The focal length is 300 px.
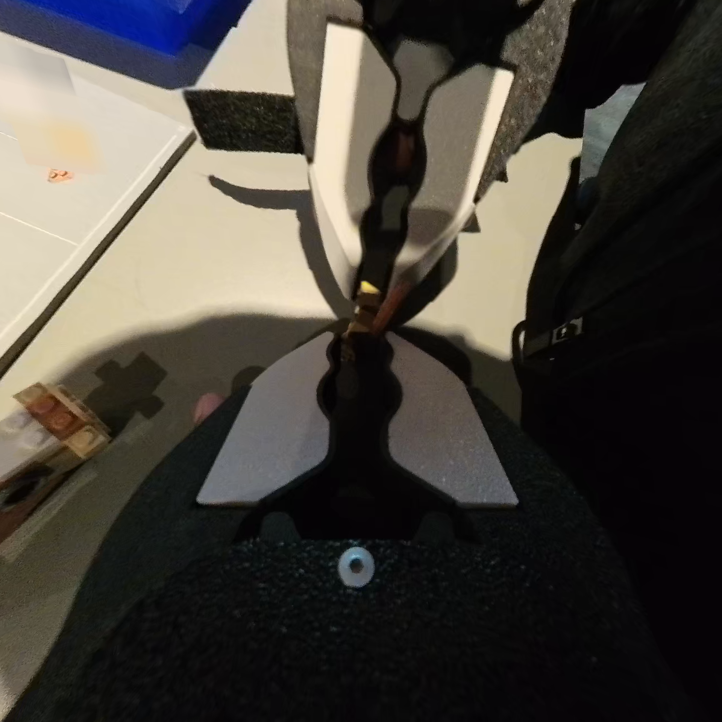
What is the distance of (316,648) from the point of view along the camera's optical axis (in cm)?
4.1

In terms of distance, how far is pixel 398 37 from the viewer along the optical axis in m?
0.114

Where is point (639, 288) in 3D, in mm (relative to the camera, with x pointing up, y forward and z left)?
(30, 128, -118)

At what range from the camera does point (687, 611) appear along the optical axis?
0.324 feet

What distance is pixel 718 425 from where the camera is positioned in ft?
0.314

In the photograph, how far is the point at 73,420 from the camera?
10.3 centimetres

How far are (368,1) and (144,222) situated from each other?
13.7 centimetres

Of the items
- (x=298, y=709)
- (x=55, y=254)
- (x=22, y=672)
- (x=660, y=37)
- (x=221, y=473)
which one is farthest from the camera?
(x=660, y=37)

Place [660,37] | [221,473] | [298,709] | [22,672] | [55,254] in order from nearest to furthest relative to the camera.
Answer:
[298,709] < [221,473] < [22,672] < [55,254] < [660,37]

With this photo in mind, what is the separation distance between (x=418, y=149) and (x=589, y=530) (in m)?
0.135

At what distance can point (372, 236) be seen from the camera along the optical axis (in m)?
0.181

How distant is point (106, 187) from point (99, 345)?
0.084 m

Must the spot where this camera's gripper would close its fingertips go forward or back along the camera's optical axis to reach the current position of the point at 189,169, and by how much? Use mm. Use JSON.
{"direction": "forward", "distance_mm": 28}

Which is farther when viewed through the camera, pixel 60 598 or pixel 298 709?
pixel 60 598

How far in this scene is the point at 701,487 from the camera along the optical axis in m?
0.098

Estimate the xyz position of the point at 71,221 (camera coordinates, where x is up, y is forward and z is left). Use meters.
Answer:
(0.068, 0.147, 0.140)

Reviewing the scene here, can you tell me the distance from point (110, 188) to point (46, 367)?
95 millimetres

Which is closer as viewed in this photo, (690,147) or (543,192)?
(690,147)

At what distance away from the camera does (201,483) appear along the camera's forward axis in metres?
0.066

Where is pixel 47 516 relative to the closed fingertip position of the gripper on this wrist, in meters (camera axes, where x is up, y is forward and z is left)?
(-0.070, -0.027, 0.119)

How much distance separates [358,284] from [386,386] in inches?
2.32

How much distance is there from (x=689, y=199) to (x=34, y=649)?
11.34 inches

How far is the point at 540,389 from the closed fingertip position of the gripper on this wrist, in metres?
0.110

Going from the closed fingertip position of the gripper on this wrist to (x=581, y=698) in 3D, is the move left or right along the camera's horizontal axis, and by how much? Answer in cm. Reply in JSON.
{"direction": "right", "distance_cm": 2.8}

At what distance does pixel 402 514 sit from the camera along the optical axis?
0.139m

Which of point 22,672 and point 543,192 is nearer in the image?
point 22,672

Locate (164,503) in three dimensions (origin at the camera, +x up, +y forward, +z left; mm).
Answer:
(-29, 62, 40)
